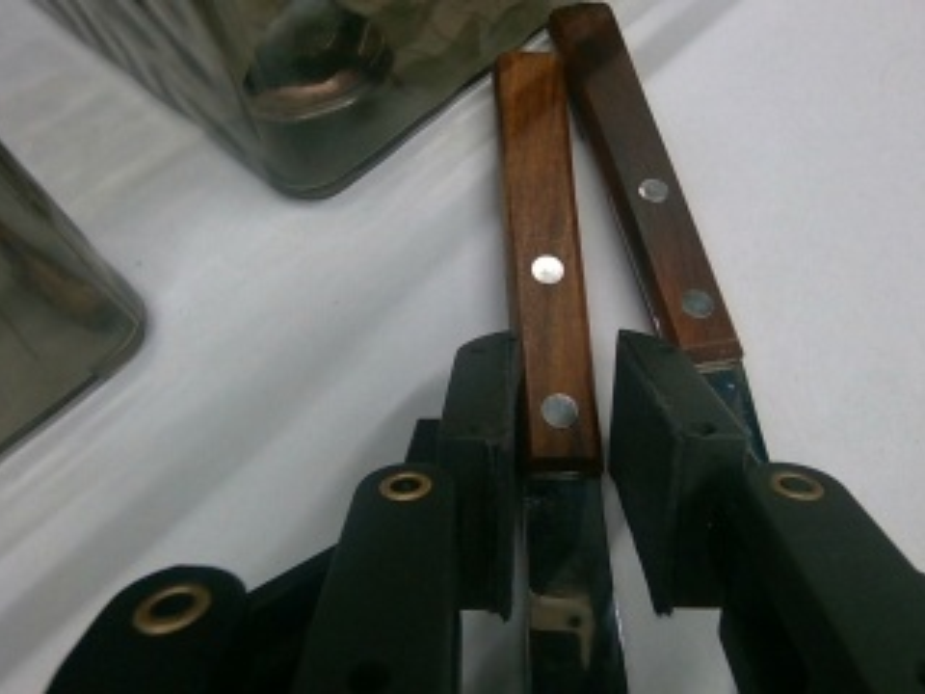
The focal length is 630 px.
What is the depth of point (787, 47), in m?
0.16
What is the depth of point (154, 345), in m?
0.12
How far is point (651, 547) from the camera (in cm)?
7.7
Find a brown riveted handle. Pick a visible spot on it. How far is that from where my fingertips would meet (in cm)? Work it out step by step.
Where the fingertips would meet: at (562, 388), depth ≈ 11.4 cm
Brown riveted handle: at (672, 267), depth ≈ 11.7 cm
Forward = object depth - fingertip depth = 11.7 - 11.4 = 0.3 cm
Right of the fingertips ≈ 2.1 cm
Down from the fingertips ≈ -2.2 cm
Straight-line distance = √(forward² + right² + down²) = √(0.3² + 2.1² + (-2.2)²) = 3.1 cm
